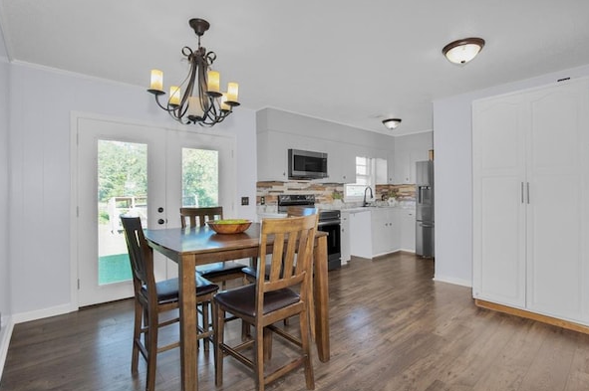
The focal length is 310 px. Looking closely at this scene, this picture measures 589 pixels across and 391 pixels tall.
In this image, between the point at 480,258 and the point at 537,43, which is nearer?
the point at 537,43

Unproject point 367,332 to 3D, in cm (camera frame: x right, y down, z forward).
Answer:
(61, 114, 261)

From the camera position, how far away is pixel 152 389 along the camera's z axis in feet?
5.95

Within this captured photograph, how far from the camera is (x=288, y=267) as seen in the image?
5.88 ft

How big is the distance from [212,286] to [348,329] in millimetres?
1257

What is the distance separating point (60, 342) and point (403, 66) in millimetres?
3841

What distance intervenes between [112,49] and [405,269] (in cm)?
447

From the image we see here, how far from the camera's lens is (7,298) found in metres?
2.64

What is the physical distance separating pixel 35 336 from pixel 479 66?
15.3 ft

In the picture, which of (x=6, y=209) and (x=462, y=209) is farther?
(x=462, y=209)

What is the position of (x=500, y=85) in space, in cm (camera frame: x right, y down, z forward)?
(236, -127, 356)

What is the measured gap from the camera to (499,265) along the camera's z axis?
302cm

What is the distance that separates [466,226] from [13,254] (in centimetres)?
477

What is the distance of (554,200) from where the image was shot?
2.70 metres

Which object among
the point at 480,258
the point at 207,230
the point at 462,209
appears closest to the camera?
the point at 207,230

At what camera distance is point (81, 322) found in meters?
2.91

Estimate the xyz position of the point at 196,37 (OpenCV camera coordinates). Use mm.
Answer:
(-775, -1260, 2512)

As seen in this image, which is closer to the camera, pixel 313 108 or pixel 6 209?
pixel 6 209

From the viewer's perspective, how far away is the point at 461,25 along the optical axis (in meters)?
2.31

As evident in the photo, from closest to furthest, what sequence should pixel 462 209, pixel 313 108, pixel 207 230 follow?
pixel 207 230, pixel 462 209, pixel 313 108

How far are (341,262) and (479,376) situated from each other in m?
2.98

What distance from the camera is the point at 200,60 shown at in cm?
222

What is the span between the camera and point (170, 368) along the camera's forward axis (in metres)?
2.15
